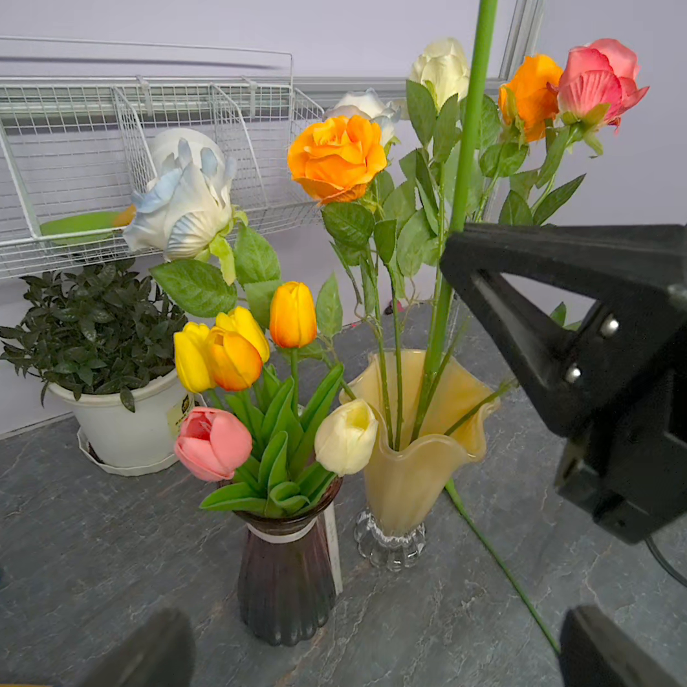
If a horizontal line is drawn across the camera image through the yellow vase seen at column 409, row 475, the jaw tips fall below it.
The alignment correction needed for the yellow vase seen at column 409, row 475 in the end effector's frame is 1.5 in to the right and 6.4 in down.
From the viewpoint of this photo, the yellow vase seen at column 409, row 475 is 15.6 in away.
